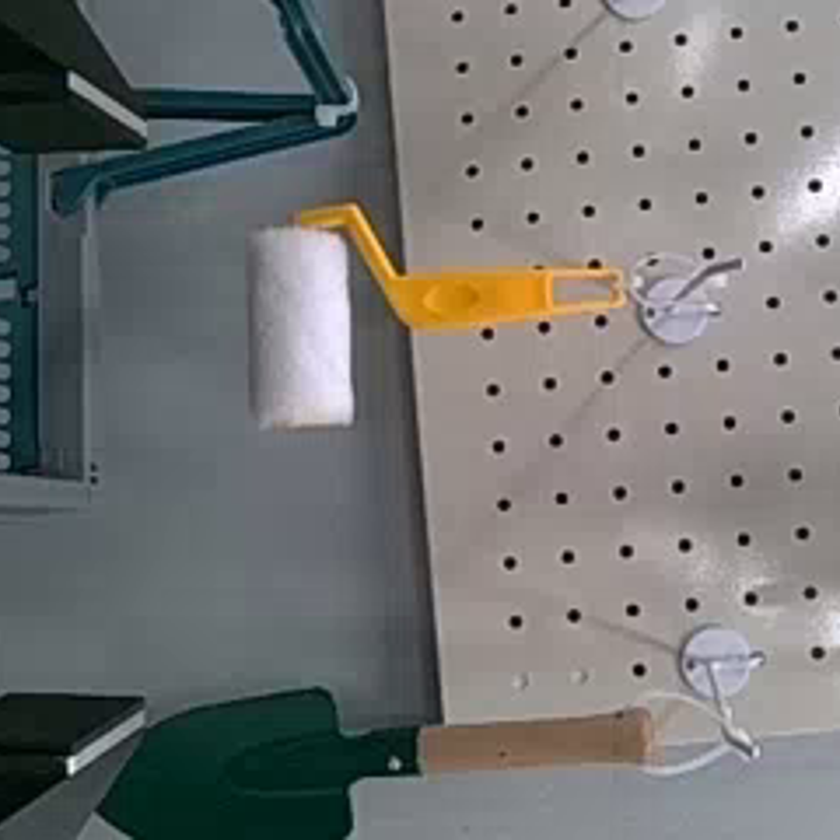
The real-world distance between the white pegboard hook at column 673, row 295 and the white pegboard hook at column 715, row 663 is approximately 0.183 m.
